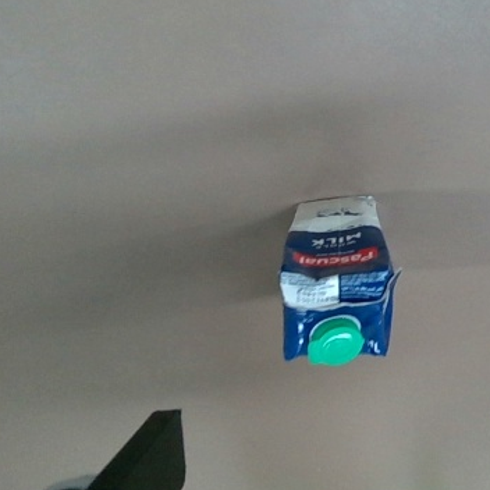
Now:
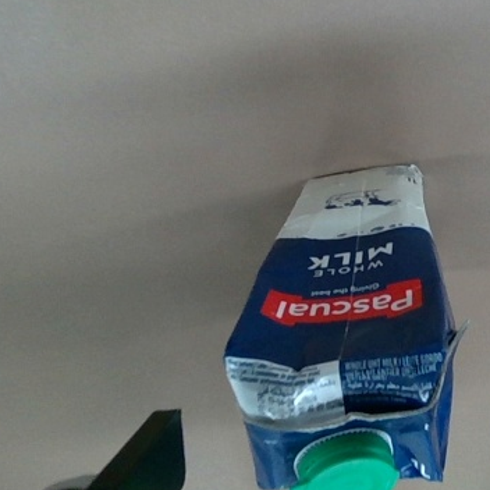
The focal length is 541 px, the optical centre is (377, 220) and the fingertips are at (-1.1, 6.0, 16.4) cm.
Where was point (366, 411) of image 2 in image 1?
[350, 301]
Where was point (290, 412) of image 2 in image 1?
[312, 301]
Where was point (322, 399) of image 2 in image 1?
[328, 294]
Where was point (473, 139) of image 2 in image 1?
[411, 180]
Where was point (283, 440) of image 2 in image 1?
[307, 316]
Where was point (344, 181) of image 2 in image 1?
[326, 203]
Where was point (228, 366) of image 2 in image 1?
[282, 278]
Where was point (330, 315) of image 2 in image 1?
[328, 263]
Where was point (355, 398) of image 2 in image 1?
[344, 296]
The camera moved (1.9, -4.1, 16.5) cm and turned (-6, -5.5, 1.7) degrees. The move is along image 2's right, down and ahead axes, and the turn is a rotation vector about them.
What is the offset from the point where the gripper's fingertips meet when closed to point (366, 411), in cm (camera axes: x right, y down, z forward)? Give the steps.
Match in image 1: (350, 301)
Lens distortion: small
Corrected for the turn = (350, 301) rotated by (6, 5.5, -1.7) degrees = (404, 244)
Shift in y = 244 - 411 = -167 px
Pixels from centre = 244 - 220 = 24 px
Depth = (focal length × move down - pixels from centre × move ahead) / shift = (541 × (-4.1) - 24 × 16.5) / (-167) = (-2218.1 - 396) / (-167) = -2614.1 / (-167) = 15.7 cm
Right of the camera = (x - centre x) × depth / focal length = (366 - 377) × 15.7 / 541 = -0.3 cm
Down from the camera = (y - centre y) × depth / focal length = (411 - 220) × 15.7 / 541 = 5.5 cm
Offset = (right, down, depth) - fingertips = (-0.3, 5.5, 15.7) - (-1.1, 6.0, 16.4) = (0.8, -0.5, -0.7) cm
If I closed now, would that point be between the fingertips? yes
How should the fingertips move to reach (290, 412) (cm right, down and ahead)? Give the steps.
Match in image 1: (312, 301)
Lens distortion: small
Corrected for the turn = (312, 301) rotated by (6, 5.5, -1.7) degrees = (366, 244)
Shift in y = 244 - 412 = -168 px
Pixels from centre = 244 - 220 = 24 px
Depth = (focal length × move down - pixels from centre × move ahead) / shift = (541 × (-4.1) - 24 × 16.5) / (-168) = (-2218.1 - 396) / (-168) = -2614.1 / (-168) = 15.6 cm
Right of the camera = (x - centre x) × depth / focal length = (290 - 377) × 15.6 / 541 = -2.5 cm
Down from the camera = (y - centre y) × depth / focal length = (412 - 220) × 15.6 / 541 = 5.5 cm
Offset = (right, down, depth) - fingertips = (-2.5, 5.5, 15.6) - (-1.1, 6.0, 16.4) = (-1.4, -0.5, -0.8) cm
If I closed now, would that point be between the fingertips? yes
